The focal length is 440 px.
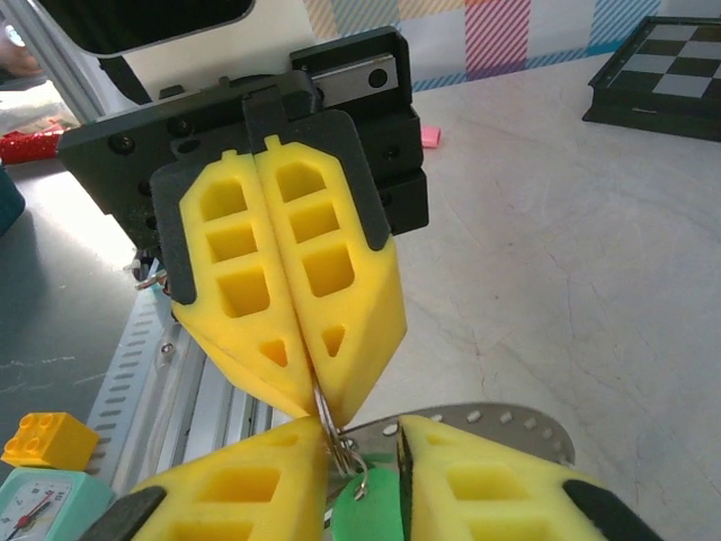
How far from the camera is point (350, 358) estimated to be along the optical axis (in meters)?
0.089

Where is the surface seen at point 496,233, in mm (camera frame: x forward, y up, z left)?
(392, 34, -125)

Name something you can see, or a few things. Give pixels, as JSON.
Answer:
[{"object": "keyring", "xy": [327, 423]}, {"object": "keys", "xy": [377, 513]}]

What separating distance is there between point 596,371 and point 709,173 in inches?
9.56

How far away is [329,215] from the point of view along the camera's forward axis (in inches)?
3.99

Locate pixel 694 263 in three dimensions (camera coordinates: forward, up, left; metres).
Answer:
(0.330, 0.007, -0.256)

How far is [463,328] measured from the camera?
0.332 meters

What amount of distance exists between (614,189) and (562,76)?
0.238 metres

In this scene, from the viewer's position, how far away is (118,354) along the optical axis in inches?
14.94

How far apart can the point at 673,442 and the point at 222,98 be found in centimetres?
29.3

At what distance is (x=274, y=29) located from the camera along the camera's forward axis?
12.6 cm

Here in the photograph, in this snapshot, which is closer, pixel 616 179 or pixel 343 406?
pixel 343 406

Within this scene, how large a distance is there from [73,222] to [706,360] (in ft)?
2.104

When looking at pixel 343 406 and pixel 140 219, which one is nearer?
pixel 343 406

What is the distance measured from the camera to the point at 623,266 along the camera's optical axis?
34.1cm

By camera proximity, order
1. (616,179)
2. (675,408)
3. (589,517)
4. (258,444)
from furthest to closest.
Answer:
(616,179) > (675,408) > (258,444) > (589,517)

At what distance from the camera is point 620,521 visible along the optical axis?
0.179 feet

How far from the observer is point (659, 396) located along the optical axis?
270mm
